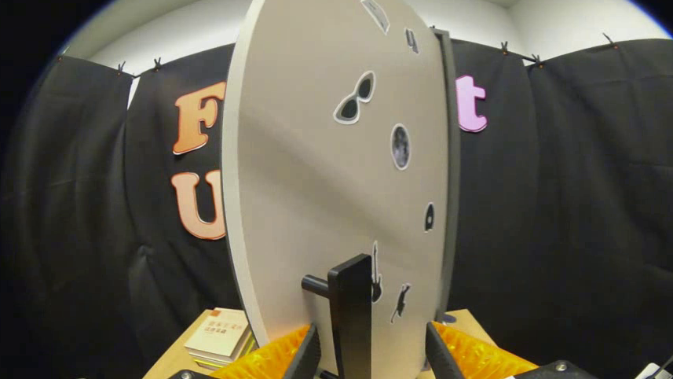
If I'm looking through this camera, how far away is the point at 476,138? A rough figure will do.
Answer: approximately 88 centimeters
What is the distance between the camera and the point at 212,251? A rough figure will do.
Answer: approximately 88 centimeters
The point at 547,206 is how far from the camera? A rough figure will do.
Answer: approximately 84 centimeters
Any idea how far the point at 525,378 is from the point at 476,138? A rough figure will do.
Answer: approximately 101 centimeters
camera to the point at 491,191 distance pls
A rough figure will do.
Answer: approximately 88 centimeters
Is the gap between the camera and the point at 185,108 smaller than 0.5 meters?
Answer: no
